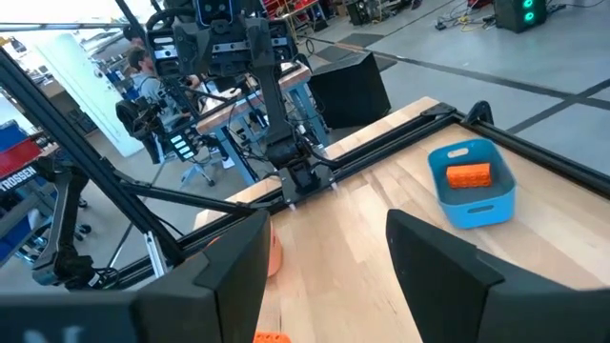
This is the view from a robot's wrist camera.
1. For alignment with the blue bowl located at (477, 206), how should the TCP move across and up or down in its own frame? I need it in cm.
22.7 right, then 14.0 down
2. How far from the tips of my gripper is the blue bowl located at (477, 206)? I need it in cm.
38.6
